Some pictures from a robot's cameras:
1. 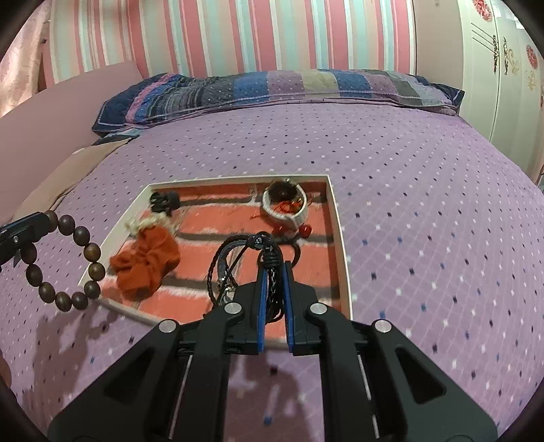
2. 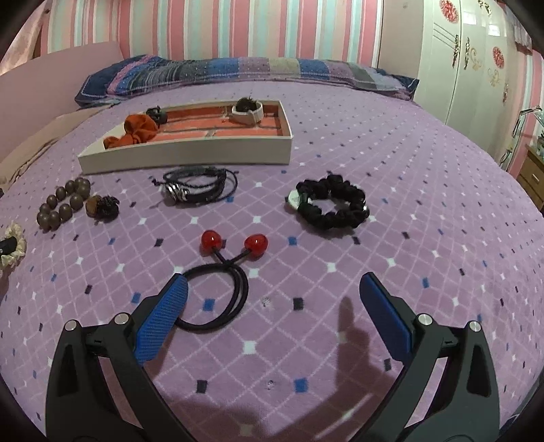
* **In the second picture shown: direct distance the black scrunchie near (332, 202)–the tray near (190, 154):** 170 millimetres.
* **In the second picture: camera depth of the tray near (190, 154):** 233 millimetres.
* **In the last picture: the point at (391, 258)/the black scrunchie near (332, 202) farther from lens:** The black scrunchie near (332, 202).
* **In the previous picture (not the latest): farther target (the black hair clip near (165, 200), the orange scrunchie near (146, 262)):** The black hair clip.
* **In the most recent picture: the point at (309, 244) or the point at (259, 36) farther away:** The point at (259, 36).
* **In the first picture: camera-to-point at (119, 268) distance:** 201 millimetres.
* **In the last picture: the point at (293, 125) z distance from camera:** 371 millimetres.
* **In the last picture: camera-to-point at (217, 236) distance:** 144 millimetres.
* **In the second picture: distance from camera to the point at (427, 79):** 891 millimetres.
